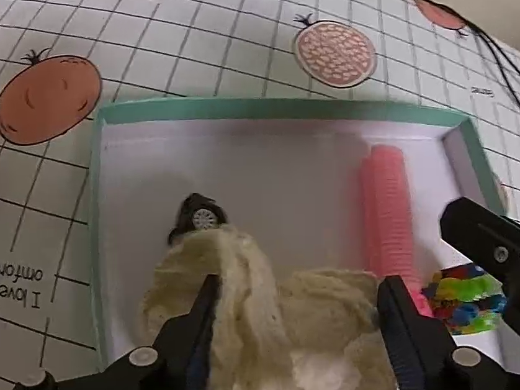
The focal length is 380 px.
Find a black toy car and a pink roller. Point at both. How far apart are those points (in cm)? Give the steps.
Black toy car: pixel (197, 213), depth ≈ 15.1 cm
Pink roller: pixel (387, 213), depth ≈ 19.4 cm
Gap in the image plane ≈ 8.7 cm
Depth gap = 19.4 - 15.1 = 4.3 cm
Total distance = sqrt(gap in the image plane^2 + depth gap^2) = sqrt(8.7^2 + 4.3^2) = 9.7 cm
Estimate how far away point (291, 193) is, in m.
0.21
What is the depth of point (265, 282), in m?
0.11
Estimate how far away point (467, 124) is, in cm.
24.1
